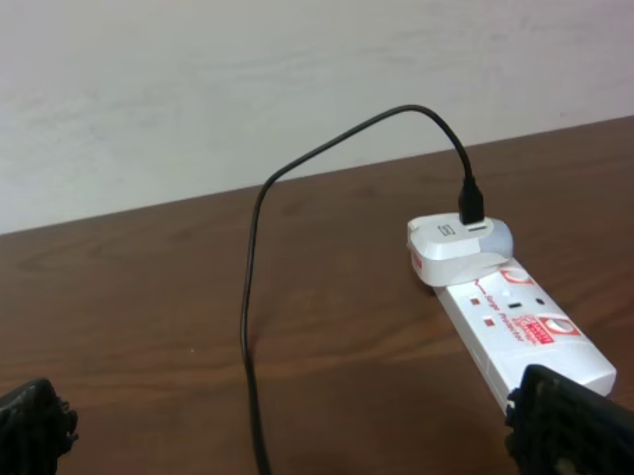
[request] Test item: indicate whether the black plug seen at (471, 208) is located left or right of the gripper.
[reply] Right, I think.
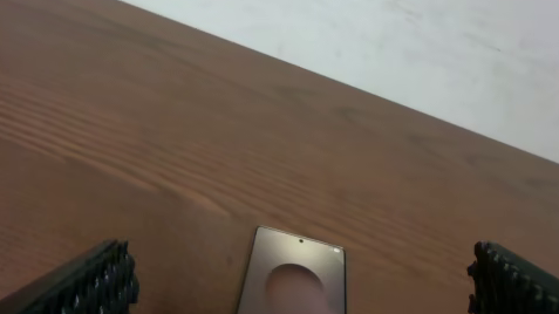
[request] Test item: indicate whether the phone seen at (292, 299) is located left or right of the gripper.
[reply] Left, I think.
